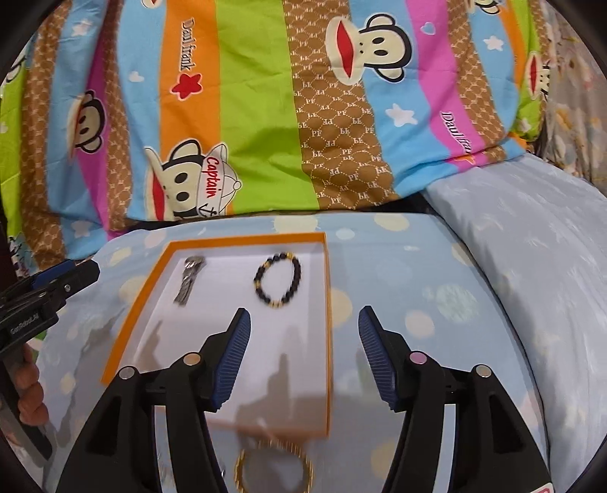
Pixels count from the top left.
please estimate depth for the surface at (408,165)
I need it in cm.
33.3 cm

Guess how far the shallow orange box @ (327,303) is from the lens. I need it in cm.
20.6 cm

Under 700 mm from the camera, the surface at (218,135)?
yes

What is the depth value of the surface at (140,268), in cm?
28.7 cm

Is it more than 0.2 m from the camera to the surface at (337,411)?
no

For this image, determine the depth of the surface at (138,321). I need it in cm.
20.4 cm

